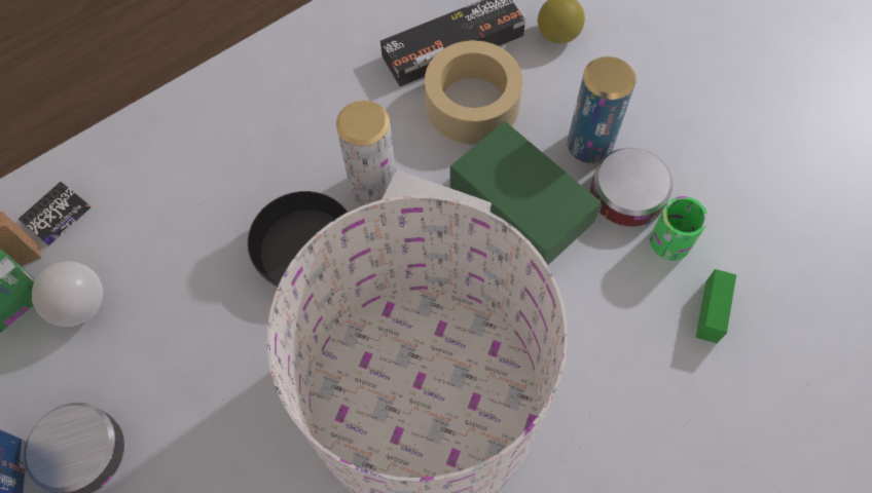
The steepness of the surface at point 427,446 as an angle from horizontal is 0 deg.
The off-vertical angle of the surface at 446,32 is 90 deg.
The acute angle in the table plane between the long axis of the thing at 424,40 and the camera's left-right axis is 26 deg.
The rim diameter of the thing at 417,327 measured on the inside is 23 cm.
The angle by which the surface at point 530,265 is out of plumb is 0 deg.
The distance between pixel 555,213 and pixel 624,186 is 9 cm.
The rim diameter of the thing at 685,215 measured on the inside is 4 cm.
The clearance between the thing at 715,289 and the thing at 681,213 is 3 cm.
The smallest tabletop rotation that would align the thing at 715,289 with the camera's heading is 19 deg.
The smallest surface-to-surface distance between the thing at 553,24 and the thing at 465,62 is 6 cm.
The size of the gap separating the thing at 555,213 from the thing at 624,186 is 1 cm.
